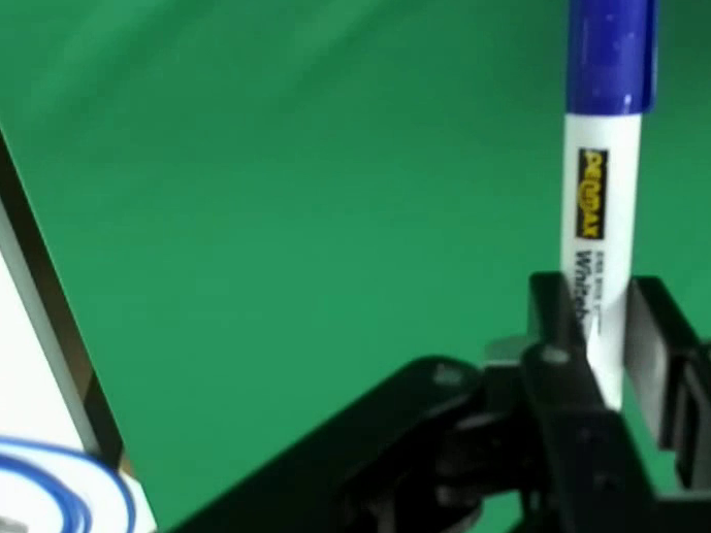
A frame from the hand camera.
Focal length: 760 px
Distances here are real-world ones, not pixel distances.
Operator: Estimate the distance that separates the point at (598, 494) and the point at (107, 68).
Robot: 0.298 m
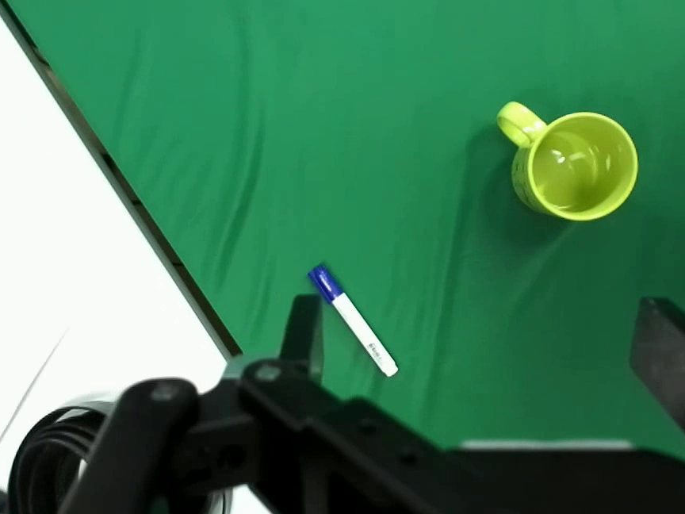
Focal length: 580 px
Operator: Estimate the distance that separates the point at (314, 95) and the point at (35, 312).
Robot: 0.372 m
